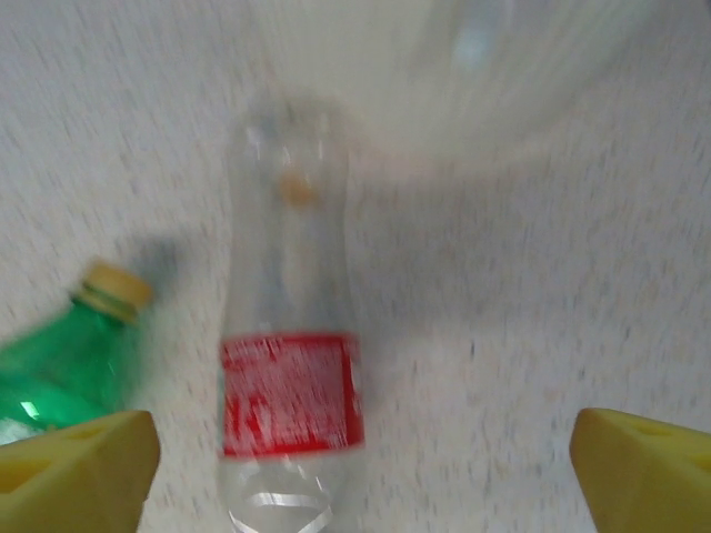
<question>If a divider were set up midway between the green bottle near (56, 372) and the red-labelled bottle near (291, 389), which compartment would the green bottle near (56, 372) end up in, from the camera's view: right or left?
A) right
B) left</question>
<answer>B</answer>
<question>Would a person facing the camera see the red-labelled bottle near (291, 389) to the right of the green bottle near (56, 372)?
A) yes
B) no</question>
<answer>B</answer>
